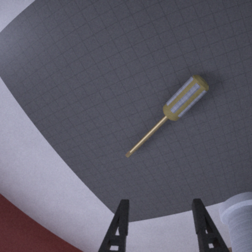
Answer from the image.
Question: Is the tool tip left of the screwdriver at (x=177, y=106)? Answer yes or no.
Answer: yes

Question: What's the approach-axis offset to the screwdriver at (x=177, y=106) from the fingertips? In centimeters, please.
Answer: I'd say 11.5 cm.

